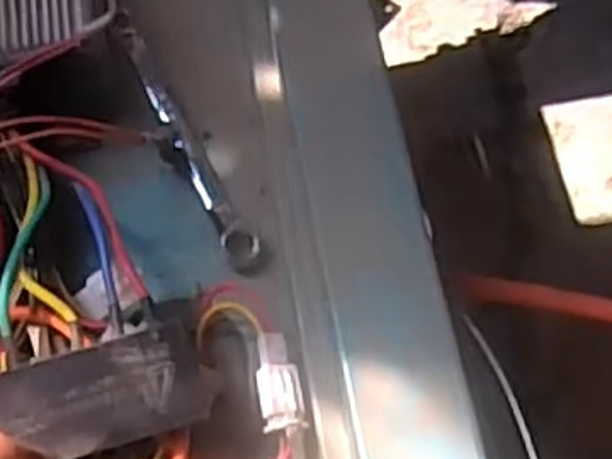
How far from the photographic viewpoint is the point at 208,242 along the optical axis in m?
0.431

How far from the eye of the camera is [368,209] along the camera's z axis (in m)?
0.372

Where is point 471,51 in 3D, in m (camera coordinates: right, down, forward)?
(0.123, -0.132, 0.799)

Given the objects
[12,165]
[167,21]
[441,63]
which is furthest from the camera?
[441,63]

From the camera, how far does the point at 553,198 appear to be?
0.779 metres

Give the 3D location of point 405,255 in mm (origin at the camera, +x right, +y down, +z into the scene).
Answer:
(34, 9, 364)

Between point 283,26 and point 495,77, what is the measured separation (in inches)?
16.73

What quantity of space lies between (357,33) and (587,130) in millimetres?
430

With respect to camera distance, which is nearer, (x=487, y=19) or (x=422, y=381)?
(x=422, y=381)

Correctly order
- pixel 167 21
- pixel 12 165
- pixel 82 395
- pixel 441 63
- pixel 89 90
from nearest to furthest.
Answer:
1. pixel 82 395
2. pixel 12 165
3. pixel 89 90
4. pixel 167 21
5. pixel 441 63

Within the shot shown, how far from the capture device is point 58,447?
33.3 cm

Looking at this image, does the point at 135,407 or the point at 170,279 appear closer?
the point at 135,407

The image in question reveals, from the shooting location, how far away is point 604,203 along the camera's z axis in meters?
0.773

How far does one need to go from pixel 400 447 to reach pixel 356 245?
7.2cm

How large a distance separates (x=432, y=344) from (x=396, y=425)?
0.099 ft

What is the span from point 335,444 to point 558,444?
384 millimetres

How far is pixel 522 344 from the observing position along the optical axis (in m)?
0.700

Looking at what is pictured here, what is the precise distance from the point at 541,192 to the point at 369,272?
44.3 centimetres

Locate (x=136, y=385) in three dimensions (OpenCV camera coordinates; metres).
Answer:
(-0.056, 0.051, 0.341)

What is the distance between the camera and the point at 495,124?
79.6cm

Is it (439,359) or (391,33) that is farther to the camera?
(391,33)

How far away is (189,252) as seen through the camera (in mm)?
427

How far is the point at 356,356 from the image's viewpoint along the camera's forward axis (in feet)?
1.150
